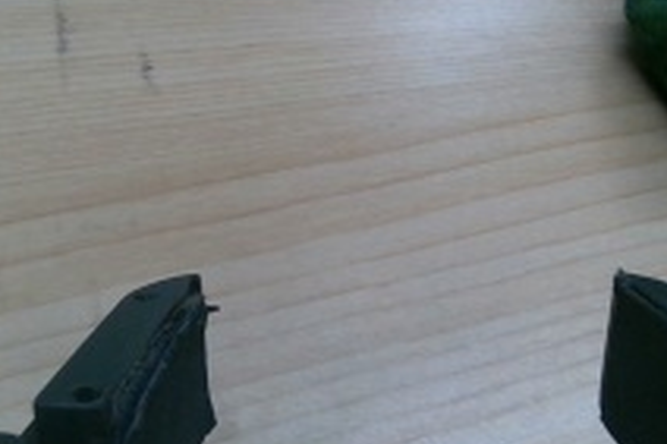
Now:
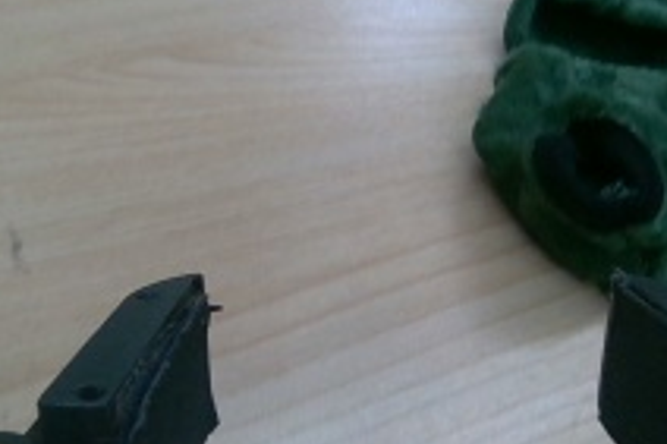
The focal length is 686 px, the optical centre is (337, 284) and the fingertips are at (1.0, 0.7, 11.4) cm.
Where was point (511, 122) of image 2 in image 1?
out of view
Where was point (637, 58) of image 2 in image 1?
out of view
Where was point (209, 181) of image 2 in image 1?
[342, 28]
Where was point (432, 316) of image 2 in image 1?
[575, 178]
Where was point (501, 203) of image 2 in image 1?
[647, 82]
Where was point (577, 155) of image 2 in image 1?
out of view
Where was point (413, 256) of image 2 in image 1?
[553, 121]
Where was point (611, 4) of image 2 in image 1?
out of view
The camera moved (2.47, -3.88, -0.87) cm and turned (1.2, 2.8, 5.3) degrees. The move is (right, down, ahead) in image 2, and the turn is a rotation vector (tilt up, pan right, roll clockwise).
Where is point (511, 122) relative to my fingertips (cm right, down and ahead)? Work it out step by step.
Match in image 1: out of view, so can't triangulate
Estimated depth ≈ 21.1 cm
Right of the camera = (x - centre x) · depth / focal length = (511 - 337) · 21.1 / 686 = 5.4 cm
Down from the camera = (y - centre y) · depth / focal length = (122 - 284) · 21.1 / 686 = -5.0 cm
Offset = (right, down, depth) - fingertips = (5.4, -5.0, 21.1) - (1.0, 0.7, 11.4) = (4.4, -5.7, 9.7) cm
Between the fingers? no
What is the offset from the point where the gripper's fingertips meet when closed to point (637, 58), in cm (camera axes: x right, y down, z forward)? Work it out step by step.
Match in image 1: out of view, so can't triangulate
Estimated depth ≈ 25.3 cm
Right of the camera ≈ 11.2 cm
Down from the camera ≈ -8.4 cm
Offset = (right, down, depth) - fingertips = (11.2, -8.4, 25.3) - (1.0, 0.7, 11.4) = (10.2, -9.1, 13.9) cm
Between the fingers? no
